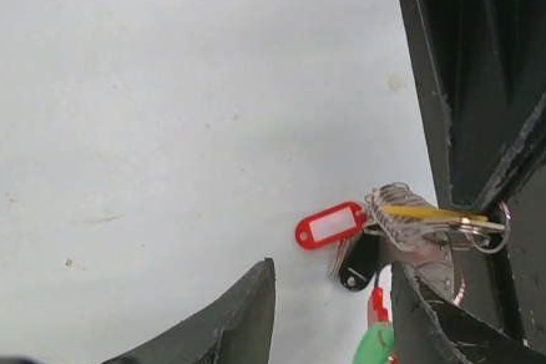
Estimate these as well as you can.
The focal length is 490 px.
Input: How far sideways must you move the gripper to be aligned with the red tag at (343, 220), in millimeters?
Output: 6 millimetres to the right.
